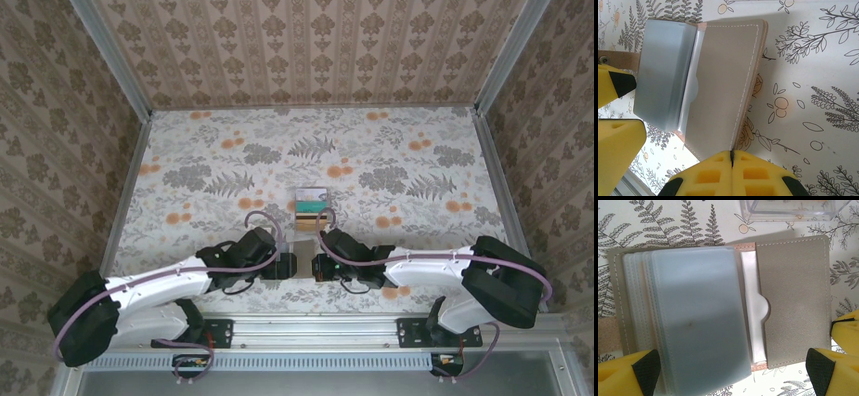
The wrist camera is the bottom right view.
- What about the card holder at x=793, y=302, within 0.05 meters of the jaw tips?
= no
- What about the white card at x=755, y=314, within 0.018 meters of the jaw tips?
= no
